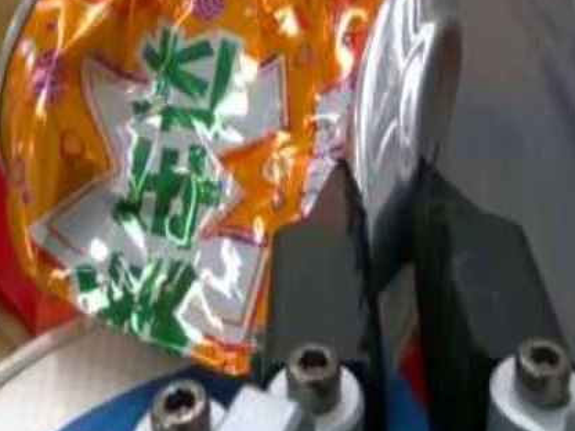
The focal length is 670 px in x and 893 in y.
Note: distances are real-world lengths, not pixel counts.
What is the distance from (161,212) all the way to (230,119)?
0.019m

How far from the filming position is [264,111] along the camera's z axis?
0.130 m

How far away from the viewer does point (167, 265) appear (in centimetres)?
12.2

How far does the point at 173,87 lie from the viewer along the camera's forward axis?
0.135 m

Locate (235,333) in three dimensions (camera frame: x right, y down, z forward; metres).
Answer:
(-0.009, 0.015, 0.116)

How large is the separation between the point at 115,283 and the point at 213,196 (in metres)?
0.021

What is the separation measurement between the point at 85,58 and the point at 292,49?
0.040m

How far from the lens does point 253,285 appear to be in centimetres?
11.8

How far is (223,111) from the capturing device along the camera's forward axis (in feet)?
0.434

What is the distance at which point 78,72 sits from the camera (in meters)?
0.131

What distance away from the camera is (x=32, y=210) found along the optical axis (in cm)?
12.6

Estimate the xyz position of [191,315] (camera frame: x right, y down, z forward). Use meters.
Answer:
(-0.017, 0.013, 0.118)

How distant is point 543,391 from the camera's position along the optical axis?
0.081 metres

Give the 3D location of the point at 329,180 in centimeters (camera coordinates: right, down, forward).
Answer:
(0.7, -0.5, 11.8)

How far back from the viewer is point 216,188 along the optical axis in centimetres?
12.6
